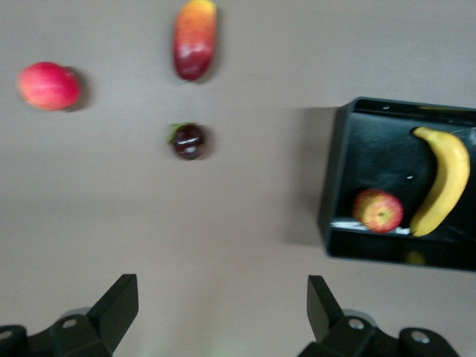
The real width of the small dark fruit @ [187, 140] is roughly six centimetres.
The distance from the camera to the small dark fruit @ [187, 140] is forty-six centimetres.
